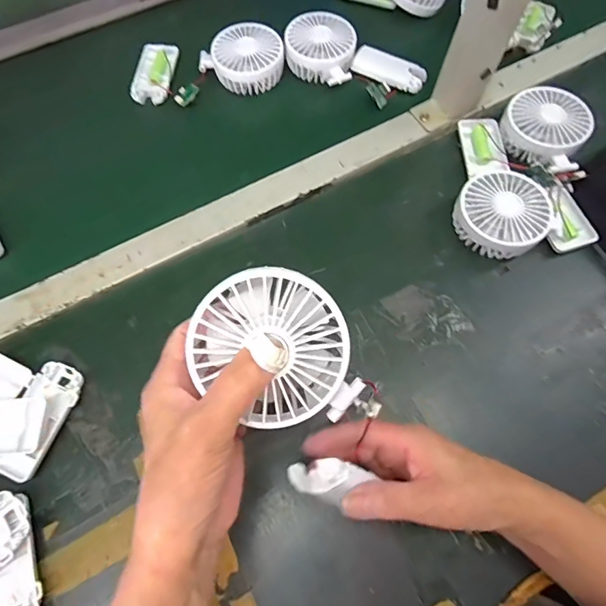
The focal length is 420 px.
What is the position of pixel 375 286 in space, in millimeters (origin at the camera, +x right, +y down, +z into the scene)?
(74, -17, 433)

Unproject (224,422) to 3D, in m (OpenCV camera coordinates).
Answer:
(-0.038, 0.057, 0.207)

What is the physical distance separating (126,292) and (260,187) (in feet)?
0.596

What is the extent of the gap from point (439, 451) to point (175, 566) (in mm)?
177

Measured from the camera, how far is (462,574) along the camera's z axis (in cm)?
34.4

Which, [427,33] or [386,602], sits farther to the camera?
[427,33]

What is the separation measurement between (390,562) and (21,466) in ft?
1.020

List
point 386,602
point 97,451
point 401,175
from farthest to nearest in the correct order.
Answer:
point 401,175, point 97,451, point 386,602

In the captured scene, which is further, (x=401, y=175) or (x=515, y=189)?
(x=401, y=175)

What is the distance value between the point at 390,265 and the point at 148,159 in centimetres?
41.9

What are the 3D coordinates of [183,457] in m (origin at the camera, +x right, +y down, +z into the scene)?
(-0.057, 0.073, 0.206)

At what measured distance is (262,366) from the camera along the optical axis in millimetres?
215

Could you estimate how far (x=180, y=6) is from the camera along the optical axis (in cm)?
58.7

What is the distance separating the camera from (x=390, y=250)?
1.470 feet

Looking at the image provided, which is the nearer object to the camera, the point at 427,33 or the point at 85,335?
the point at 85,335

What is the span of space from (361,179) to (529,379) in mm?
264

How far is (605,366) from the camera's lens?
0.401 meters

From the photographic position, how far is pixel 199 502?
210mm

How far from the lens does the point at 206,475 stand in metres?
0.208

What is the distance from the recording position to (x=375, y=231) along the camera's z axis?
17.99 inches

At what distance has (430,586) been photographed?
1.122ft

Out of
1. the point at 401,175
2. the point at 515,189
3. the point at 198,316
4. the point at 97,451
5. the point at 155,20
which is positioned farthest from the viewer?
the point at 155,20

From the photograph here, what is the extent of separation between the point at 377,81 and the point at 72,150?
0.435 metres
